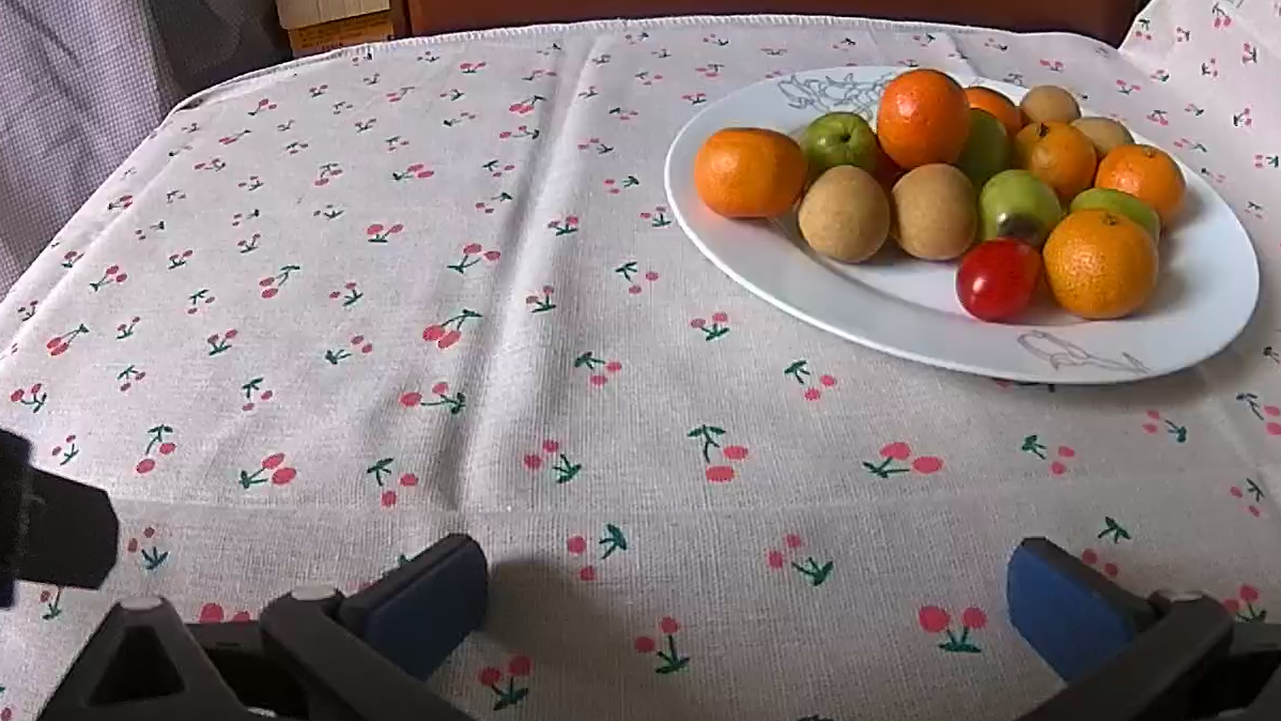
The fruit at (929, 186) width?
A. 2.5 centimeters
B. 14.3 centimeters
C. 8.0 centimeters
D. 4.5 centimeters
A
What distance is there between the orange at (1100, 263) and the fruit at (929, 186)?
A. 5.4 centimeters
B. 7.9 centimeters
A
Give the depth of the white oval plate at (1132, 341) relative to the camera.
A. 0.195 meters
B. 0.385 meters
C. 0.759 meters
A
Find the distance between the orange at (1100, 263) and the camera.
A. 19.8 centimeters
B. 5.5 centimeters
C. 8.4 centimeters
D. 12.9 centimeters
A
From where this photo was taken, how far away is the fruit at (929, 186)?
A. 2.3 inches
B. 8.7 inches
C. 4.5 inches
B
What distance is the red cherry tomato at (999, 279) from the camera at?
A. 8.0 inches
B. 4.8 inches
A
